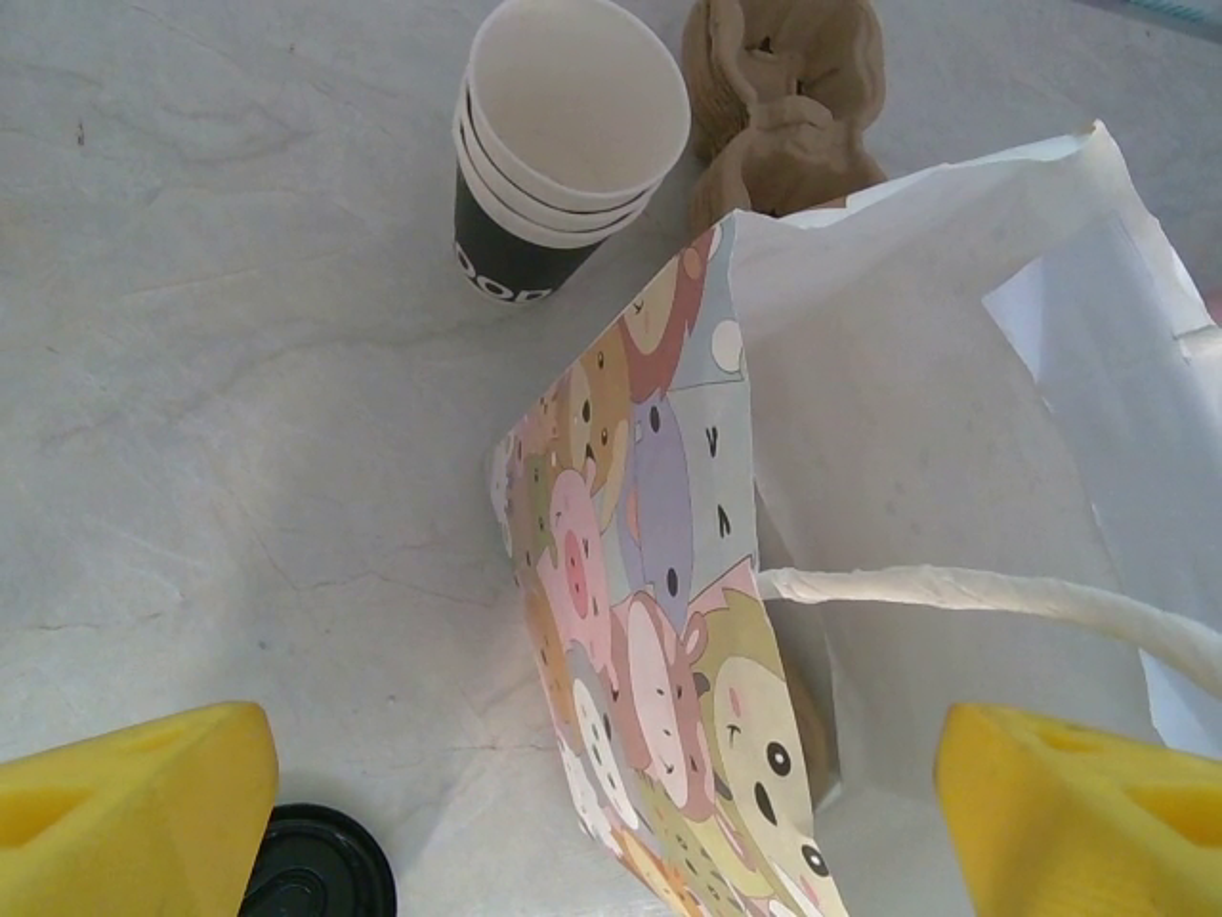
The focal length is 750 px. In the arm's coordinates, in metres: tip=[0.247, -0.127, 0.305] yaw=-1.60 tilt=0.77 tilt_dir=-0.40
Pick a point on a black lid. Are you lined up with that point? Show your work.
Black lid: at (319, 868)
Going straight down, the gripper lands at: (402, 679)
Gap right in the picture ≈ -0.031 m
Gap up in the picture ≈ -0.077 m
Picture right, in the arm's axes = (cos(yaw), sin(yaw)) = (cos(-1.60), sin(-1.60)) = (-0.029, -1.000)
Picture up, in the arm's axes = (-sin(yaw), cos(yaw)) = (1.000, -0.029)
Move = gap right · picture right + gap up · picture up = -0.031 · (-0.029, -1.000) + (-0.077) · (1.000, -0.029) = (-0.076, 0.033) m
New position = tip + move = (0.247, -0.127) + (-0.076, 0.033) = (0.171, -0.094) m
Distance to move = √((-0.076)² + 0.033²) = 0.083 m
Lined up (within 0.02 m)? 0.083 ≥ 0.02, so no
